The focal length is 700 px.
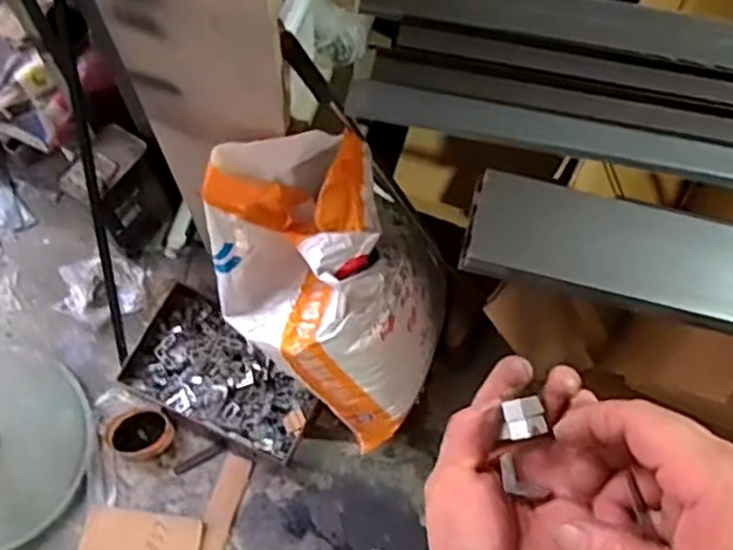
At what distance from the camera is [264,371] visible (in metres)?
1.50

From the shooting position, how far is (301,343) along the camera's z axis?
112.1cm

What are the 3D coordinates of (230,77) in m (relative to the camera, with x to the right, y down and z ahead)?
(-0.177, -0.256, 0.904)

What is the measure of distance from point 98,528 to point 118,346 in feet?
1.19

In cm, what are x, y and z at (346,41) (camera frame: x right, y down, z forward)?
(-3.3, -37.3, 111.4)

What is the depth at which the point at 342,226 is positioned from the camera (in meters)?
1.07

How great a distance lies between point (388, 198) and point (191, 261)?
0.61 metres

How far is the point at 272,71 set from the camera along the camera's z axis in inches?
33.83

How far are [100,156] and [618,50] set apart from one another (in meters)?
1.01

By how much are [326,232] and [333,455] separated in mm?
592

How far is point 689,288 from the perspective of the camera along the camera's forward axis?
0.62 meters

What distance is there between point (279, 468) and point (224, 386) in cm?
20.4

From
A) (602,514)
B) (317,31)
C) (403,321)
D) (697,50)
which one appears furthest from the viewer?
(403,321)

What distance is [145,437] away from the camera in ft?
4.68

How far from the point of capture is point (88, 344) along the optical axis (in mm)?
1526

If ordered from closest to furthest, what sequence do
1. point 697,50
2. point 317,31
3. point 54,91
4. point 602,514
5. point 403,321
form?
point 602,514, point 697,50, point 317,31, point 403,321, point 54,91

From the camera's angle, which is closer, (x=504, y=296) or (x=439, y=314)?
(x=504, y=296)

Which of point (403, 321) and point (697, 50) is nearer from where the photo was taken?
point (697, 50)

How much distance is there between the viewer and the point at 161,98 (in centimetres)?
100.0

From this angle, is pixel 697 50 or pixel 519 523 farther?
pixel 697 50

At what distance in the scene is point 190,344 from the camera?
4.896 ft

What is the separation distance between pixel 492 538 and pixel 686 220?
42.7 centimetres

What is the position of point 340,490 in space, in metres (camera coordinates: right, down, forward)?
(-0.054, 0.445, 1.438)
